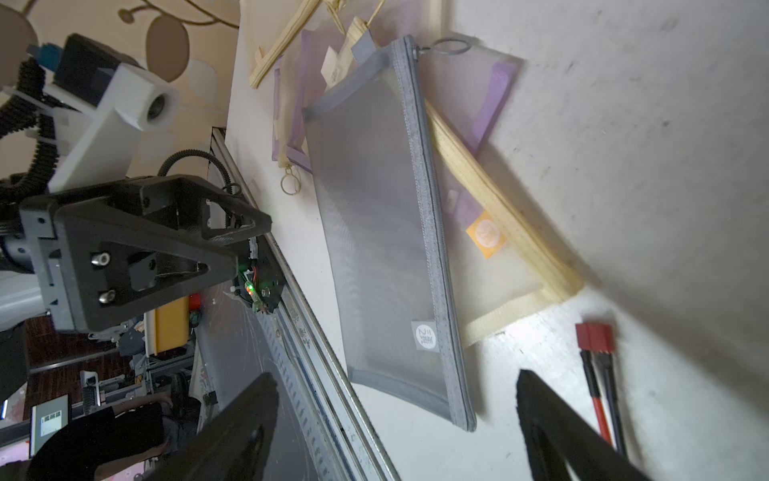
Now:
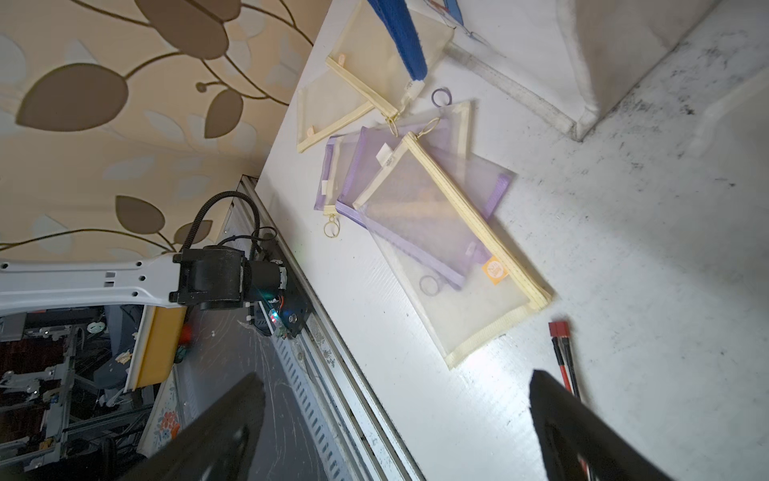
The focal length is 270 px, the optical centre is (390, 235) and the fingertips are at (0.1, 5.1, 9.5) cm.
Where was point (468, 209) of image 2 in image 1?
[444, 136]
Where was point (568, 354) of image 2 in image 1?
[609, 382]
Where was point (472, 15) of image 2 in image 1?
out of view
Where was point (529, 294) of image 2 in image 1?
[542, 275]
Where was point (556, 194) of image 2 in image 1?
[602, 86]
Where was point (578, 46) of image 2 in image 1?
out of view
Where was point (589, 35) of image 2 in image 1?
out of view
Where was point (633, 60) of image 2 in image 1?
out of view
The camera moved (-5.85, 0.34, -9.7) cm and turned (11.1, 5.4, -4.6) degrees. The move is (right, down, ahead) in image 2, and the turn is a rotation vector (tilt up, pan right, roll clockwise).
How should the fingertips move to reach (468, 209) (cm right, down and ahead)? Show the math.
In image 1: (444, 136)
Lens distortion: small
With the camera's turn undone = (444, 136) rotated by (-11.1, -5.4, 4.6) degrees = (421, 196)
Shift in x = 421 − 468 = -47 px
Pixels from centre = 421 − 390 = 31 px
Depth = (focal length × move right − pixels from centre × move ahead) / shift = (270 × (-5.85) − 31 × (-9.7)) / (-47) = (-1579.5 − (-300.7)) / (-47) = -1278.8 / (-47) = 27.2 cm
Right of the camera ≈ 7.9 cm
Down from the camera ≈ -2.4 cm
From the fingertips = (right, down, depth) − fingertips = (7.9, -2.4, 27.2) − (0.1, 5.1, 9.5) = (7.8, -7.5, 17.7) cm
Between the fingers? no
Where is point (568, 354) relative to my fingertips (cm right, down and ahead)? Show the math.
In image 1: (609, 382)
Lens distortion: small
With the camera's turn undone = (609, 382) rotated by (-11.1, -5.4, 4.6) degrees = (581, 463)
Shift in y = 463 − 354 = 109 px
Pixels from centre = 463 − 235 = 228 px
Depth = (focal length × move down − pixels from centre × move ahead) / shift = (270 × 0.34 − 228 × (-9.7)) / 109 = (91.8 − (-2211.6)) / 109 = 2303.4 / 109 = 21.1 cm
Right of the camera ≈ 13.9 cm
Down from the camera ≈ 8.7 cm
From the fingertips = (right, down, depth) − fingertips = (13.9, 8.7, 21.1) − (0.1, 5.1, 9.5) = (13.8, 3.6, 11.6) cm
Between the fingers? no
